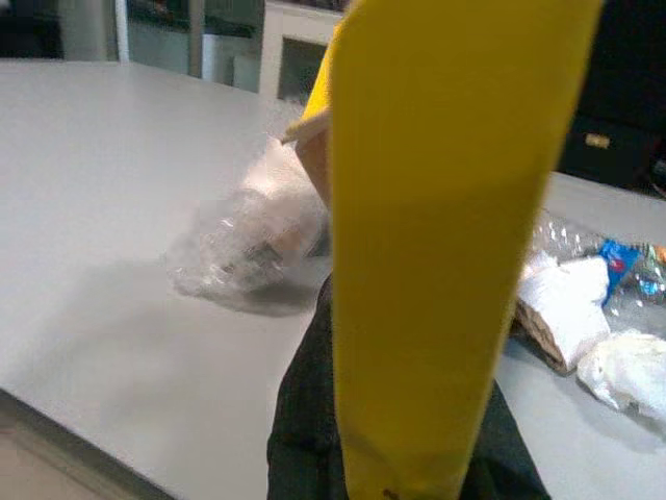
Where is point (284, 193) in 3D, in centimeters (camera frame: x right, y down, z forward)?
(-2.8, -3.1, 22.9)

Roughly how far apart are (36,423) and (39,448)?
0.039 ft

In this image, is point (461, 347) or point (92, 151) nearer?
point (461, 347)

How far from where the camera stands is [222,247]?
0.223 m

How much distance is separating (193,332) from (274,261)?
5.4 centimetres

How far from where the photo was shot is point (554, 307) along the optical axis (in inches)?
9.75

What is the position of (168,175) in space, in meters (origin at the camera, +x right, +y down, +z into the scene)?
(-0.150, -0.067, 0.378)

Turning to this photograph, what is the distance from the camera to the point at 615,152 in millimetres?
989

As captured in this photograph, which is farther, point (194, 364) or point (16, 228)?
point (16, 228)

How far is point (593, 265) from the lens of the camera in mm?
287

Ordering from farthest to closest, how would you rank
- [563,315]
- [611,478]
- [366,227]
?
1. [563,315]
2. [611,478]
3. [366,227]

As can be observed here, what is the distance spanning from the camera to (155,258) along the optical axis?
0.262m

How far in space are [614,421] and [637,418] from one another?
0.015 metres

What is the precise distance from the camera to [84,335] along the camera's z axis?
0.200 metres

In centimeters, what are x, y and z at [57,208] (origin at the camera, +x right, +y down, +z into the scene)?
(-19.5, -2.9, 29.5)

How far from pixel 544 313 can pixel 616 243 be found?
109 millimetres

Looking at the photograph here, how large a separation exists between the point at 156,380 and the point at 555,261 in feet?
0.850

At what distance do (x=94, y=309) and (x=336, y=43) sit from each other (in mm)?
216

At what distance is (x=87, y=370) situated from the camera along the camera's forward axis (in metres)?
0.184

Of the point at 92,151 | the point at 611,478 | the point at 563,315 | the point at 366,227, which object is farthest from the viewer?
the point at 92,151

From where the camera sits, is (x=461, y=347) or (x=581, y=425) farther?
(x=581, y=425)

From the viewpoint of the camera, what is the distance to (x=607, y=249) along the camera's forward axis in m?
0.299

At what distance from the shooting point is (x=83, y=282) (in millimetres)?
232
